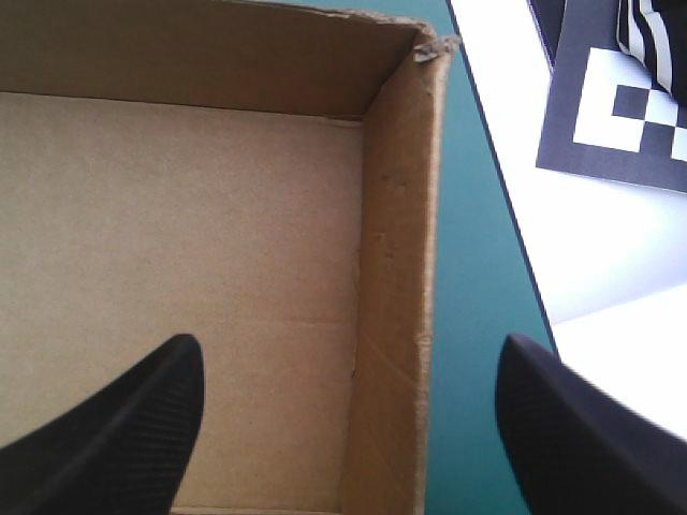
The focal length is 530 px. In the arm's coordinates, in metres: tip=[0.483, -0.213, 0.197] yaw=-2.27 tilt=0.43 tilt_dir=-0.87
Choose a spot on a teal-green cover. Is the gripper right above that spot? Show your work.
Teal-green cover: at (485, 297)
Where the gripper would land: (323, 319)
Offset right in the picture ≈ 0.076 m
Offset up in the picture ≈ 0.010 m
Picture right, in the arm's axes = (cos(yaw), sin(yaw)) = (cos(-2.27), sin(-2.27)) = (-0.644, -0.765)
Picture up, in the arm's axes = (-sin(yaw), cos(yaw)) = (0.765, -0.644)
Move = offset right × picture right + offset up × picture up = 0.076 × (-0.644, -0.765) + 0.010 × (0.765, -0.644) = (-0.041, -0.065) m
Goal = tip + move = (0.483, -0.213) + (-0.041, -0.065) = (0.442, -0.278) m
Length of the move = √((-0.041)² + (-0.065)²) = 0.077 m
Lined up (within 0.02 m)? 0.077 ≥ 0.02, so no
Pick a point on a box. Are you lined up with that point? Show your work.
Box: at (220, 165)
Where the gripper would land: (323, 319)
Offset right in the picture ≈ -0.048 m
Offset up in the picture ≈ 0.068 m
Picture right, in the arm's axes = (cos(yaw), sin(yaw)) = (cos(-2.27), sin(-2.27)) = (-0.644, -0.765)
Picture up, in the arm's axes = (-sin(yaw), cos(yaw)) = (0.765, -0.644)
Move = offset right × picture right + offset up × picture up = -0.048 × (-0.644, -0.765) + 0.068 × (0.765, -0.644) = (0.083, -0.007) m
Goal = tip + move = (0.483, -0.213) + (0.083, -0.007) = (0.566, -0.220) m
Length of the move = √(0.083² + (-0.007)²) = 0.083 m
Lined up (within 0.02 m)? 0.083 ≥ 0.02, so no
